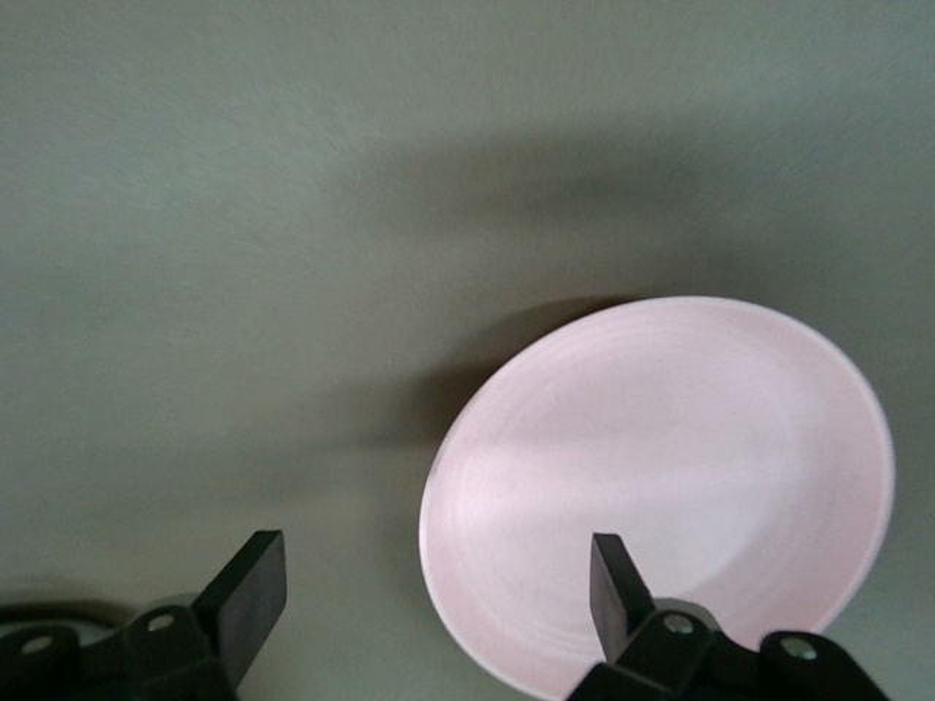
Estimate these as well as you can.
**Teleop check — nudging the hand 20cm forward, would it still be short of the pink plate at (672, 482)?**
No

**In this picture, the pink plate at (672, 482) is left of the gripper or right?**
Right

